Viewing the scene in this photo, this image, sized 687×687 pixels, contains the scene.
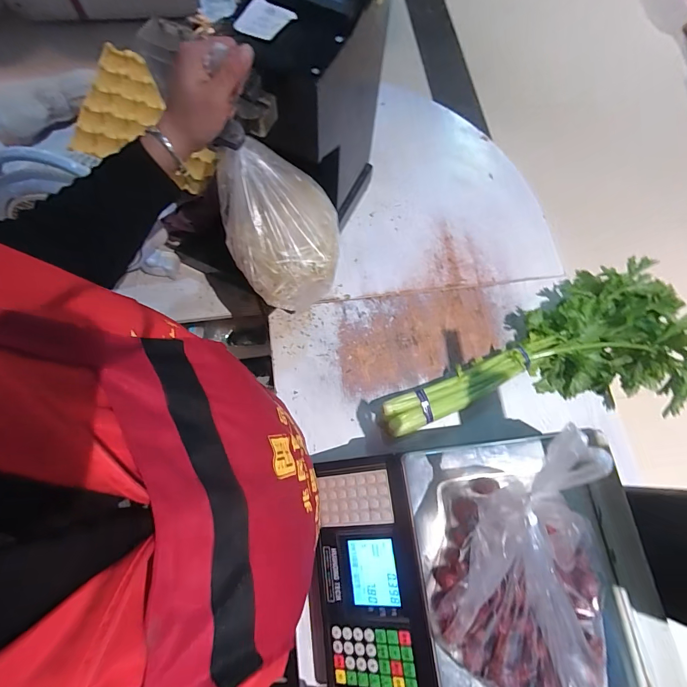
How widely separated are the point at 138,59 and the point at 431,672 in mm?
1226

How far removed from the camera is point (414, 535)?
0.488 meters

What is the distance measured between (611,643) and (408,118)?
103.0cm

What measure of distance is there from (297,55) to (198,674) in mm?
549

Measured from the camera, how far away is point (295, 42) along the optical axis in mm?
431

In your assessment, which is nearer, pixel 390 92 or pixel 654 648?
pixel 654 648

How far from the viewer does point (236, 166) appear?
0.474 meters

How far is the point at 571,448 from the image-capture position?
1.097 ft

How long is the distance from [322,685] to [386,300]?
0.638 metres

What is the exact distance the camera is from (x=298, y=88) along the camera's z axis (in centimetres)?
45.6

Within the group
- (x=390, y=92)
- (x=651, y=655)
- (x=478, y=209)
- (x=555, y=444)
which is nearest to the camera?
(x=555, y=444)

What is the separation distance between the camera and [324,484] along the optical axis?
590mm

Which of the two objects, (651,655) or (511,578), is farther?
(651,655)

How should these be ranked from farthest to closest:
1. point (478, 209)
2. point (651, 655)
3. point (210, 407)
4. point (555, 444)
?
point (478, 209), point (651, 655), point (555, 444), point (210, 407)

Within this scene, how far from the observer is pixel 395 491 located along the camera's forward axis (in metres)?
0.539

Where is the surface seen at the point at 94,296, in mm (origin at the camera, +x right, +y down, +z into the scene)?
(-183, -34, 276)

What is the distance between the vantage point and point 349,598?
53.7 centimetres

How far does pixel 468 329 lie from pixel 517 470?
1.005 ft

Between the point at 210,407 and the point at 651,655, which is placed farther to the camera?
the point at 651,655

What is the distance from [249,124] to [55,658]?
496 millimetres

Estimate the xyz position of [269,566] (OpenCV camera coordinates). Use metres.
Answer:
(-0.057, 0.171, 0.289)

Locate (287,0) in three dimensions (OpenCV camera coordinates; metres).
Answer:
(-0.068, -0.412, 0.451)

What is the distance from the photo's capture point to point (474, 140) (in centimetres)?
88.9
